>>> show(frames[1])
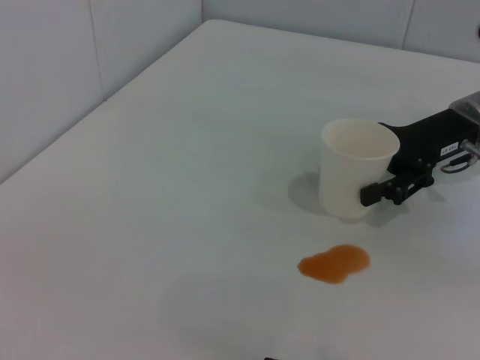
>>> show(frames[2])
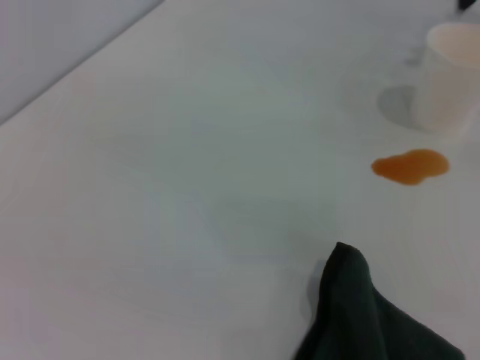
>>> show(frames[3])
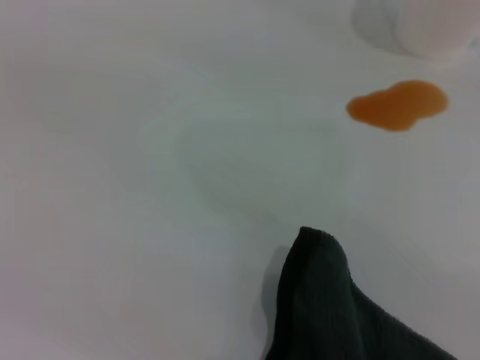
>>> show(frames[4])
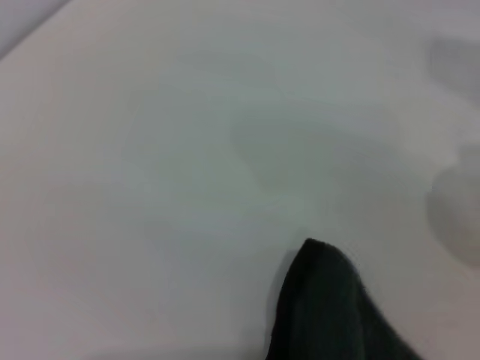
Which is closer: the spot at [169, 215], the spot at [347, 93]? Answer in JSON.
{"value": "spot at [169, 215]"}

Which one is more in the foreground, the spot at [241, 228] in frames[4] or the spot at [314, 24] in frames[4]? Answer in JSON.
{"value": "spot at [241, 228] in frames[4]"}

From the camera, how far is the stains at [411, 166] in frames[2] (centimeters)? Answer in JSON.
{"value_cm": 40.3}

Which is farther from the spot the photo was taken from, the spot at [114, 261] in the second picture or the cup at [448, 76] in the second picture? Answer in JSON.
{"value": "cup at [448, 76] in the second picture"}

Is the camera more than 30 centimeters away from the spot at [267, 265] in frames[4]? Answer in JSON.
{"value": false}

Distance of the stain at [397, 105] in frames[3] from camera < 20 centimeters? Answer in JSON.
{"value": false}

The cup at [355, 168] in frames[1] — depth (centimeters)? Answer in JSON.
{"value_cm": 42.3}

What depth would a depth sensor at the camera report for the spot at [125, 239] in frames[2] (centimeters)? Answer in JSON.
{"value_cm": 33.9}

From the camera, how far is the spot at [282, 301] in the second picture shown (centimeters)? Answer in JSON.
{"value_cm": 31.0}

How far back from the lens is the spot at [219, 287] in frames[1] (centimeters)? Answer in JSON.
{"value_cm": 38.9}

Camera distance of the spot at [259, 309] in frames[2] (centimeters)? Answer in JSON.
{"value_cm": 30.5}

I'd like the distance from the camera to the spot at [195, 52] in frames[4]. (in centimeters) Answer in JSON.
{"value_cm": 32.3}

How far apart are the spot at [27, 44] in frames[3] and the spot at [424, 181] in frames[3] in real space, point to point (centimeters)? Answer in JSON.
{"value_cm": 28.0}

